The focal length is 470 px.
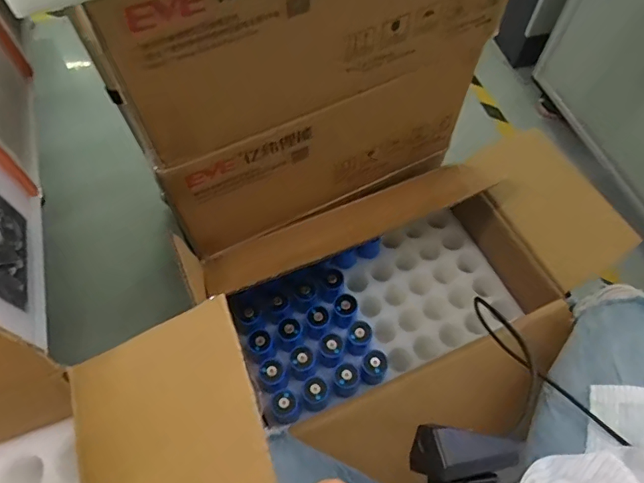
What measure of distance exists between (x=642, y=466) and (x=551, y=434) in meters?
0.20

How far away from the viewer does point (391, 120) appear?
2.344 feet

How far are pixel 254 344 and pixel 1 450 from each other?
0.34 meters

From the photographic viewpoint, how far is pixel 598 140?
3.866 feet

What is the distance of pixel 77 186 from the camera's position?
136.4 cm

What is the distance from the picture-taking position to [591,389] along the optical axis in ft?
1.76

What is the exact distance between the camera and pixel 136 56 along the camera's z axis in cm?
41.4

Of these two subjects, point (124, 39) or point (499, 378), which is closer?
point (124, 39)

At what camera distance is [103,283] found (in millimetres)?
1527

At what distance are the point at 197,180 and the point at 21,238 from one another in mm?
212

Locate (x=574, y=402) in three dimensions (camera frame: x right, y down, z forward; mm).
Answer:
(280, 179, 525)

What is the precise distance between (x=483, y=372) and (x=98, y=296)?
1.33 m

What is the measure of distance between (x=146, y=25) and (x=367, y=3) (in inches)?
18.02

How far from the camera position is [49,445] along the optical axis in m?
0.46

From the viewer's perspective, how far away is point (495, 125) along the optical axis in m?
1.35

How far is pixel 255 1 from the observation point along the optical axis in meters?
0.42

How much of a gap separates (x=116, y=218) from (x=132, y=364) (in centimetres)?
119.3

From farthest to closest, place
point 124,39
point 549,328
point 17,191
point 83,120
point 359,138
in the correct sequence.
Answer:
point 83,120 > point 359,138 > point 549,328 > point 17,191 > point 124,39

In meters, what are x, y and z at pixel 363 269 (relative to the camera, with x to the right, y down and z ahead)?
(0.076, 0.052, 0.860)

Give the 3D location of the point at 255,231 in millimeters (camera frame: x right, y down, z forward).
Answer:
(-109, -17, 777)

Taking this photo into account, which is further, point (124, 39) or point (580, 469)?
point (124, 39)

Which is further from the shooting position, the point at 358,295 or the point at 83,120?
the point at 83,120

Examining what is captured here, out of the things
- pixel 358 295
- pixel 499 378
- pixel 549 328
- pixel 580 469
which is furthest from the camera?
pixel 358 295
